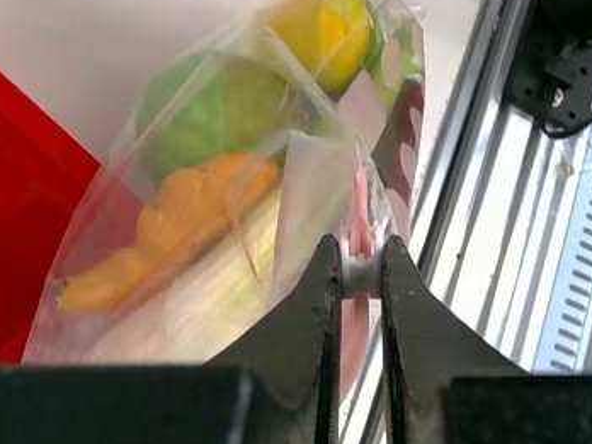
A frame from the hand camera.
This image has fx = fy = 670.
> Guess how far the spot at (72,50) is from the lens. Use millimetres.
411mm or so.
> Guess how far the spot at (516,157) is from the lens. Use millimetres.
472mm or so.
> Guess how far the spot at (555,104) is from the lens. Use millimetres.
472mm or so.
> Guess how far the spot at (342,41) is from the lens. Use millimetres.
312mm or so.
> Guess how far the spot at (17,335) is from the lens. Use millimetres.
378mm or so.
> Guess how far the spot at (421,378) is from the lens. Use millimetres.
73mm or so.
